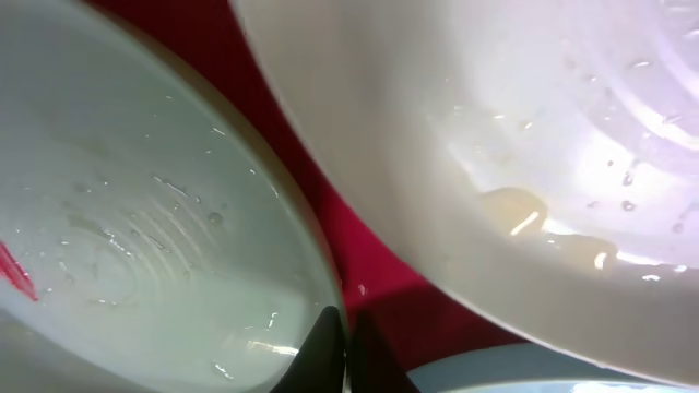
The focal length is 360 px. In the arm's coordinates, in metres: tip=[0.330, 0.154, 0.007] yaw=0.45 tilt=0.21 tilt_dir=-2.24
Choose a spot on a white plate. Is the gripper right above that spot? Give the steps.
White plate: at (493, 164)
Going straight down, the gripper lands at: (352, 298)
Gap right in the picture ≈ 0.028 m
Gap up in the picture ≈ 0.047 m
Picture right, in the arm's axes = (cos(yaw), sin(yaw)) = (cos(0.45), sin(0.45)) = (0.900, 0.435)
Picture up, in the arm's axes = (-sin(yaw), cos(yaw)) = (-0.435, 0.900)
Move = gap right × picture right + gap up × picture up = 0.028 × (0.900, 0.435) + 0.047 × (-0.435, 0.900) = (0.005, 0.054) m
Target = tip + move = (0.330, 0.154) + (0.005, 0.054) = (0.335, 0.208) m
Length of the move = √(0.005² + 0.054²) = 0.054 m
Lined up (within 0.02 m)? 0.054 ≥ 0.02, so no
